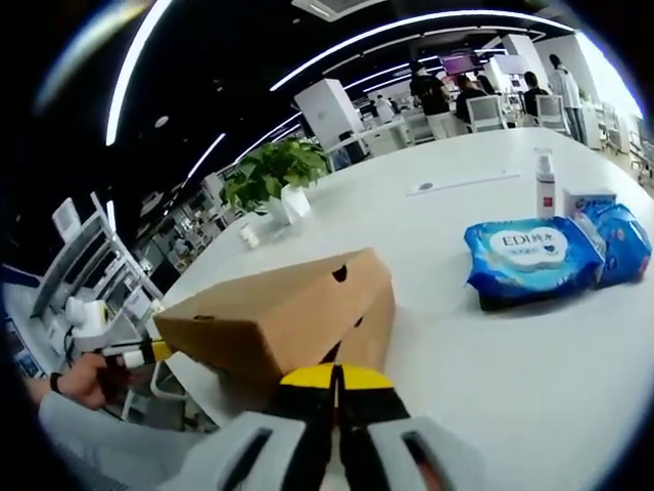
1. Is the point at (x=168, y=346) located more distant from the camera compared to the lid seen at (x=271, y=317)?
yes
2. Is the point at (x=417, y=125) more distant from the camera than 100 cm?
yes
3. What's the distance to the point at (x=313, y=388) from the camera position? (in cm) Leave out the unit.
8.1
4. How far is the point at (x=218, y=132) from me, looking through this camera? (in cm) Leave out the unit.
383.4
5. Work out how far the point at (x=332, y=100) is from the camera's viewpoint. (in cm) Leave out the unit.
411.6
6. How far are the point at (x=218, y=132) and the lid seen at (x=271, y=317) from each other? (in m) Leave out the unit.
5.616
